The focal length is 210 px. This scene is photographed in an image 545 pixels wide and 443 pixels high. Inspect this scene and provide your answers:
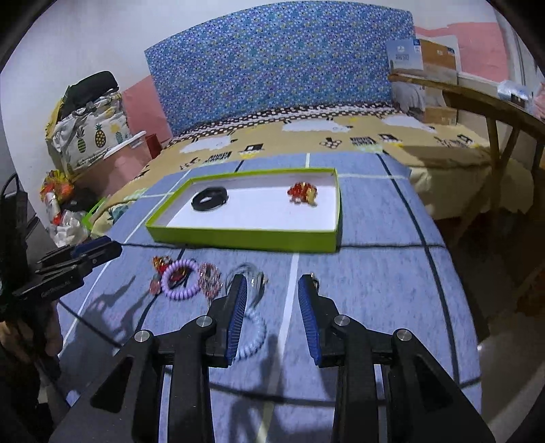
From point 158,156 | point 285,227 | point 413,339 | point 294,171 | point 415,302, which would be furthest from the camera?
point 158,156

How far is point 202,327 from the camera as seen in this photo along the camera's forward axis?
0.07 metres

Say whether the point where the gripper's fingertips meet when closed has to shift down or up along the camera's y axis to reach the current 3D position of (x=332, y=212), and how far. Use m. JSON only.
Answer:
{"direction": "up", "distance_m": 0.059}

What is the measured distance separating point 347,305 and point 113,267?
34.3 centimetres

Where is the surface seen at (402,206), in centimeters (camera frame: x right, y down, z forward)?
(18.6, -3.1, 25.5)

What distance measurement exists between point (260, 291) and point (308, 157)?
1.068 feet

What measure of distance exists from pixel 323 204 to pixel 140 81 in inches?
69.05

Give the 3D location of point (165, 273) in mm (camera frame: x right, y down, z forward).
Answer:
(-125, 53, 223)

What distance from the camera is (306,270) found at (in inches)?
8.36

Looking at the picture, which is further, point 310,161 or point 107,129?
point 107,129

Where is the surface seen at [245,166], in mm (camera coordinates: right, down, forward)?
(-58, -141, 455)

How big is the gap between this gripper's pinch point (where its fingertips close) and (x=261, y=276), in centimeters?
8.9

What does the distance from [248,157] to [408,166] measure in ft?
1.69

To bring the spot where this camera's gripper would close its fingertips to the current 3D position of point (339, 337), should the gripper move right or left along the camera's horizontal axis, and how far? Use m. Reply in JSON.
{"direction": "right", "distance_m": 0.025}

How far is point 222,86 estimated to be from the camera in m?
1.17

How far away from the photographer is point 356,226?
0.25 m

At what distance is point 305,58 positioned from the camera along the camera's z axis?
1005 mm

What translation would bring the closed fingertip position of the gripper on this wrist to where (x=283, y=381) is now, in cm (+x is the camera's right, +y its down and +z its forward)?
(0.8, 8.1, 0.1)

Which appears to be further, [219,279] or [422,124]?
[422,124]

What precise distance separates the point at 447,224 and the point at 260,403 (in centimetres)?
76.2

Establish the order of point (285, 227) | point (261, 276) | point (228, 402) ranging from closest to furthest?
point (228, 402) → point (261, 276) → point (285, 227)

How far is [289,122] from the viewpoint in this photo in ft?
3.40

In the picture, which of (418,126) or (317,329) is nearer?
(317,329)

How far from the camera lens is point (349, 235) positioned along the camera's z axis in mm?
236

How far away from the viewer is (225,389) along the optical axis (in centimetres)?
12.9

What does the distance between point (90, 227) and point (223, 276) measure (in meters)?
0.98

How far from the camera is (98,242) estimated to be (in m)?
0.18
